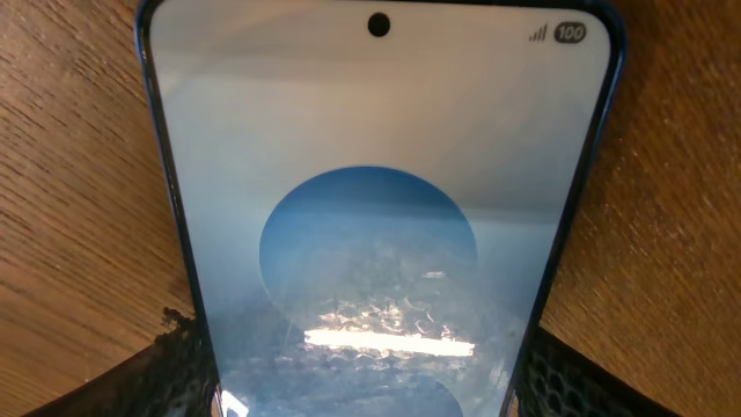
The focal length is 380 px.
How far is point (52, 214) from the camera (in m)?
0.083
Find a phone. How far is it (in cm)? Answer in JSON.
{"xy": [379, 126], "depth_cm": 6.0}
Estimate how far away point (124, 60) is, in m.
0.069
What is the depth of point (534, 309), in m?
0.077
